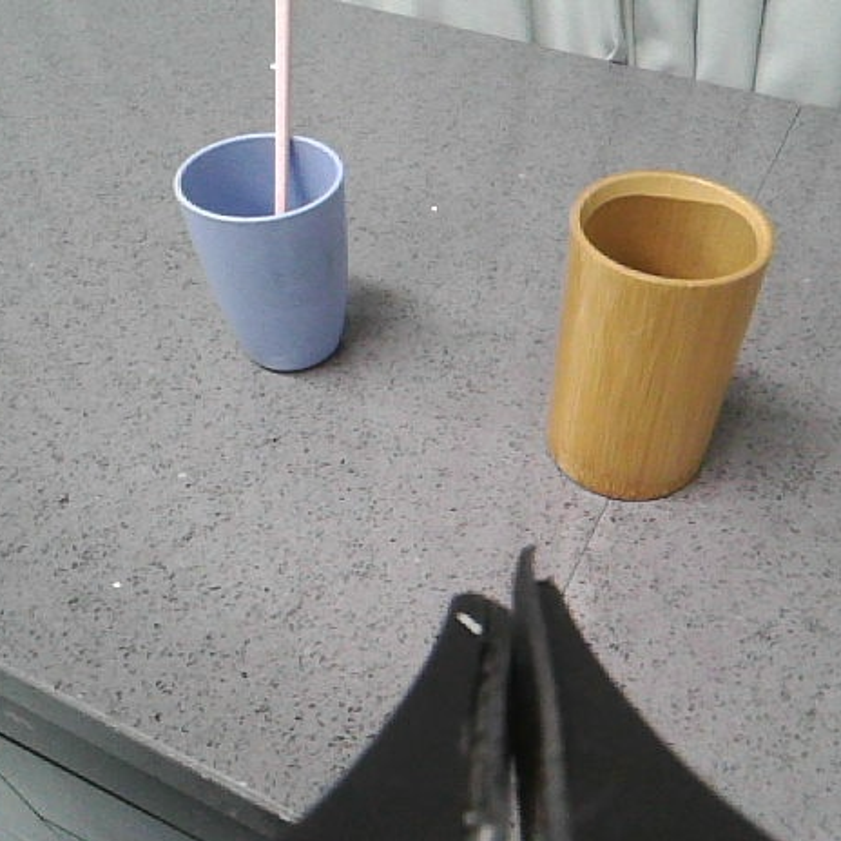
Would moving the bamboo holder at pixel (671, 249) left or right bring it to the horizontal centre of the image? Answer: left
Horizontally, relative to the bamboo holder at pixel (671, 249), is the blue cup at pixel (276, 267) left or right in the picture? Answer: left
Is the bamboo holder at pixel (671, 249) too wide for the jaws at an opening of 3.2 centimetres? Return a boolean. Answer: true
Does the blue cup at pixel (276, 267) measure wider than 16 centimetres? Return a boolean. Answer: false
